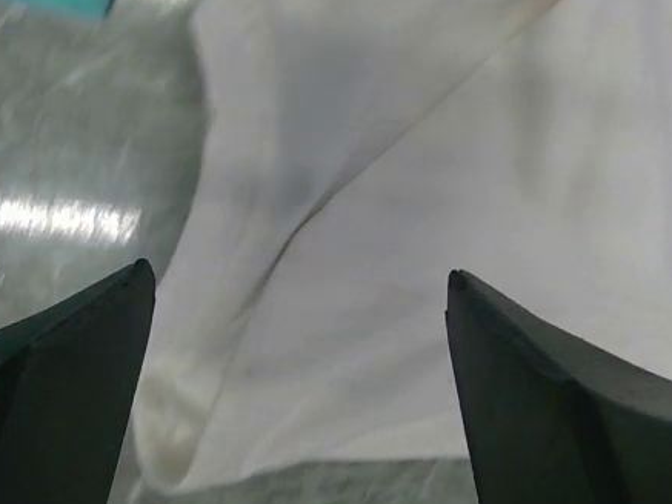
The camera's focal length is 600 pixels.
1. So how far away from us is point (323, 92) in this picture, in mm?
236
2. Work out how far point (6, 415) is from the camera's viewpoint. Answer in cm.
8.2
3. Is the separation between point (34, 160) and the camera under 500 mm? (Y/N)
Y
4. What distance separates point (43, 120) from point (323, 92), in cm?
10.8
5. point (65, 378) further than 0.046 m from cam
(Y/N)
Y
